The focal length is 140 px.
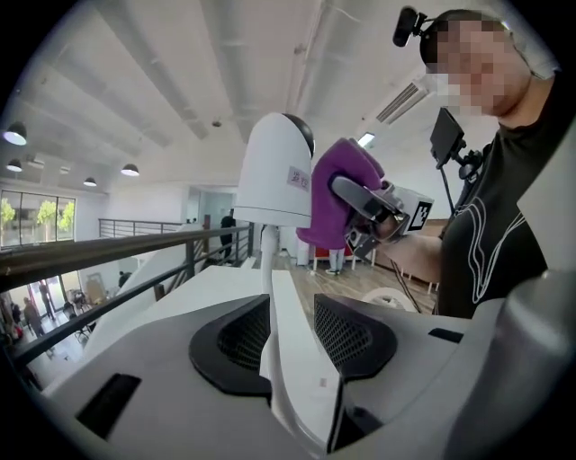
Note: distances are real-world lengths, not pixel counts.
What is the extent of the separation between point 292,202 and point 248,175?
44mm

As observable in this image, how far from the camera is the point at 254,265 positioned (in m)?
3.319

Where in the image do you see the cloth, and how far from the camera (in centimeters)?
(324, 216), 17.7 centimeters

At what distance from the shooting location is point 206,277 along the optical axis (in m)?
0.748

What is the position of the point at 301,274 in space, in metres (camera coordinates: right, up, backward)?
(0.215, -1.087, -3.150)

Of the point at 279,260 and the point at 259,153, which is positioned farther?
the point at 279,260

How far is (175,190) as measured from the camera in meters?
3.716

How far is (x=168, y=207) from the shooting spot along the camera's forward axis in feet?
12.240

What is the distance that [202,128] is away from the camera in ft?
10.179

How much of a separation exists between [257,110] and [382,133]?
9.480ft

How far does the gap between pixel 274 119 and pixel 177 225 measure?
5382 mm

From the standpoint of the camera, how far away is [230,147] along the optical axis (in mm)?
3816

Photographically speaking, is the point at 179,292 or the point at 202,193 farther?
the point at 202,193

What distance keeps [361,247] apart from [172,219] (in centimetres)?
558.7

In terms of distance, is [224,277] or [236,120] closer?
[224,277]

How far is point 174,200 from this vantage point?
374.5 centimetres

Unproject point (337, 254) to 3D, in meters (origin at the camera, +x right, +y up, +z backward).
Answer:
(1.133, -0.651, -3.314)

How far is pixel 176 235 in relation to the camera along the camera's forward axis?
715mm
